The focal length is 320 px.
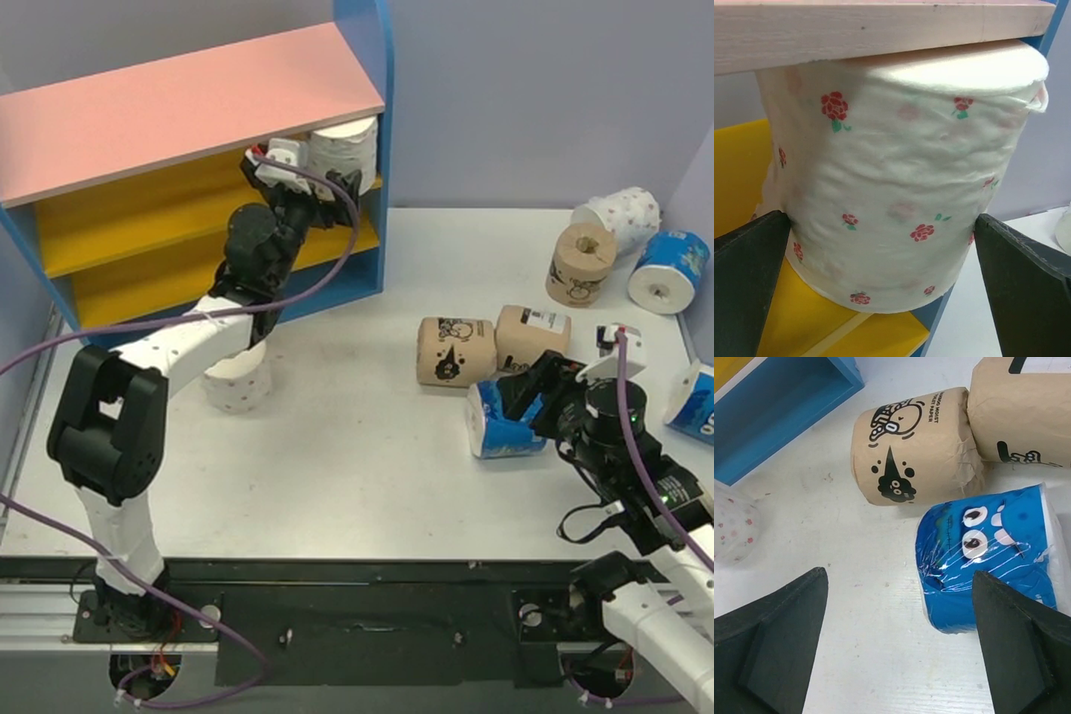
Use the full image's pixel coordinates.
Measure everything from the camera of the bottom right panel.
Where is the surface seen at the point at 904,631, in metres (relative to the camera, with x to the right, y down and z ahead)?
(0.014, 0.106, 0.357)

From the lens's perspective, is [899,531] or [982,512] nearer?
[982,512]

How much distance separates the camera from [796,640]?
108mm

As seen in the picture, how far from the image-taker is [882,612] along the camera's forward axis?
375 millimetres

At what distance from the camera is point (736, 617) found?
8.9 cm

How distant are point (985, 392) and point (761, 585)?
39.8cm

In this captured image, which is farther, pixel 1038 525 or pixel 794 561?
pixel 794 561

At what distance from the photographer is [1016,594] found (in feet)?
0.351

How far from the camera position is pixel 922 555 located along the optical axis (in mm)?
248

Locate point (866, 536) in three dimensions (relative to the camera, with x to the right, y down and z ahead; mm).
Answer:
(-32, 0, 413)

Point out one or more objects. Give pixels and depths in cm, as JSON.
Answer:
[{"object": "worktop", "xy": [888, 670], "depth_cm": 35.5}, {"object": "blue roll", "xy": [994, 554], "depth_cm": 22.1}]

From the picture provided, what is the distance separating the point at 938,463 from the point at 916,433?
0.034 meters

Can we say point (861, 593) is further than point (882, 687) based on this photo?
Yes

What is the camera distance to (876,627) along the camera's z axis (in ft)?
1.230

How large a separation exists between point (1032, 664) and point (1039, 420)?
228 millimetres

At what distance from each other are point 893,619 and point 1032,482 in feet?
0.697

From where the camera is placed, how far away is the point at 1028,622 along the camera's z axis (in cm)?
8.3

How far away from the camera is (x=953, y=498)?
30.8 cm
